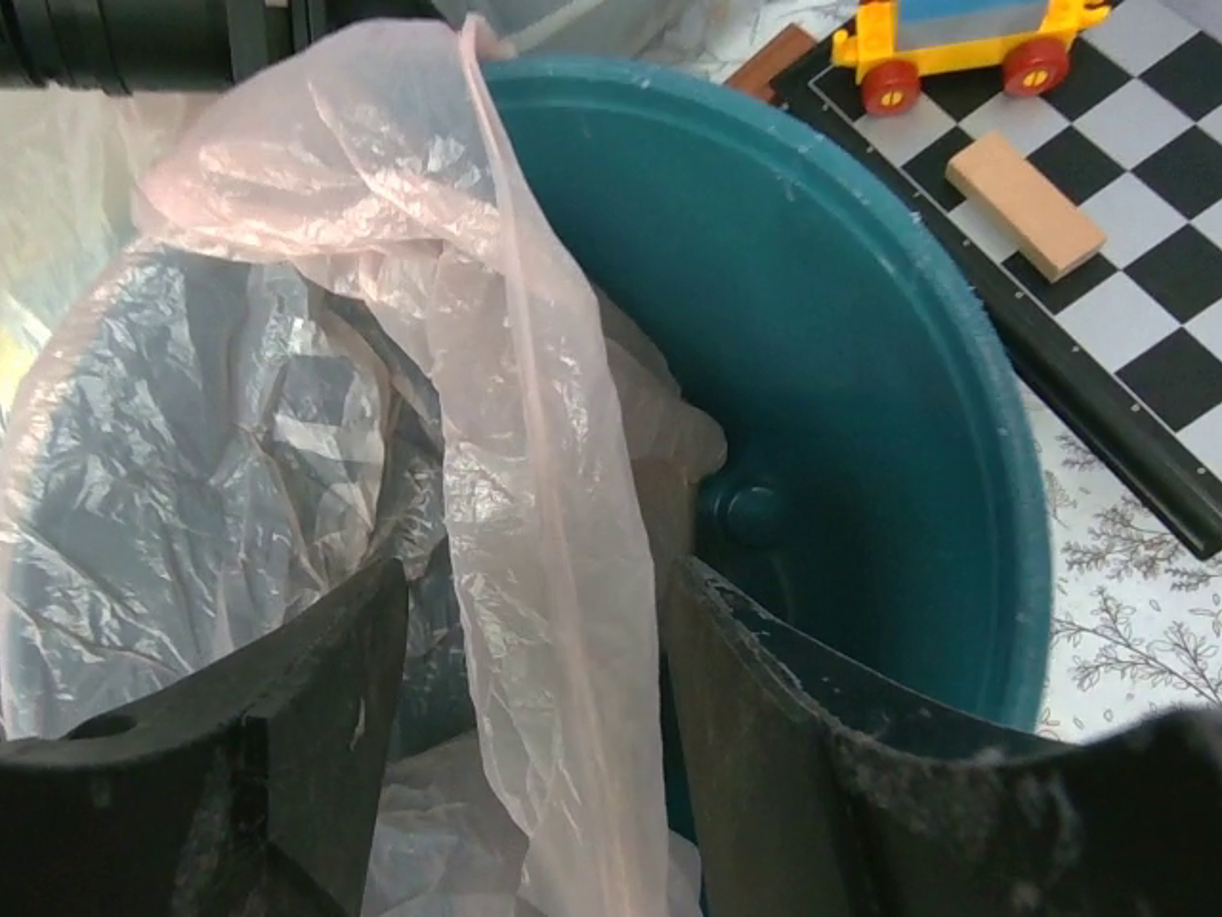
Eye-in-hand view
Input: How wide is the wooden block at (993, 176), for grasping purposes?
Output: approx. 3 cm
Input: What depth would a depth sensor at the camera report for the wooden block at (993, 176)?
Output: approx. 39 cm
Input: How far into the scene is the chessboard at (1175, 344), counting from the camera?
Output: approx. 36 cm
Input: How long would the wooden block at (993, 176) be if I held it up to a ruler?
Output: approx. 8 cm
